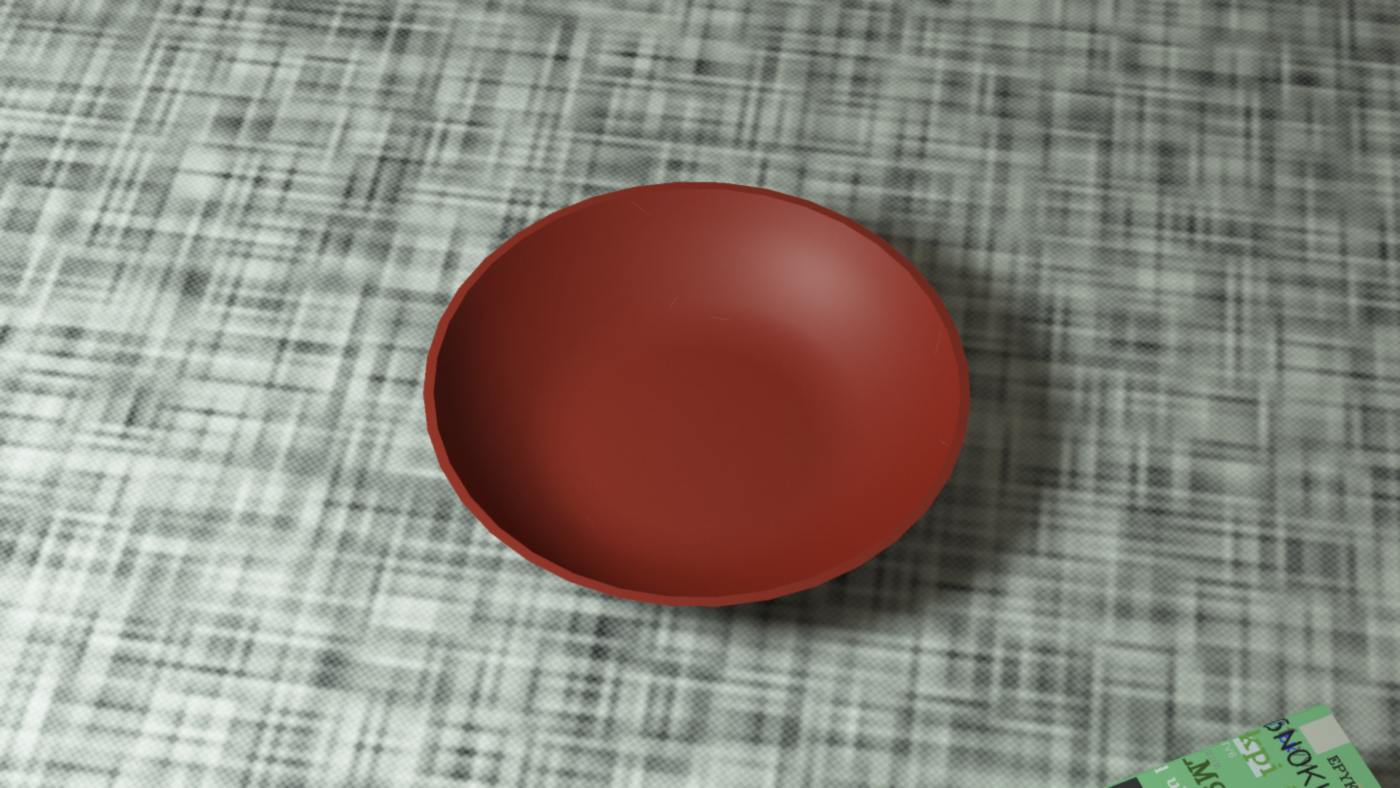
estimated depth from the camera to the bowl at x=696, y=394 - 749 mm.
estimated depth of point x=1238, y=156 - 820 mm.
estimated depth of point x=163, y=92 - 835 mm.
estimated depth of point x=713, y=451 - 736 mm.
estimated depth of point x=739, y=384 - 752 mm.
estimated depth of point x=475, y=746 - 676 mm.
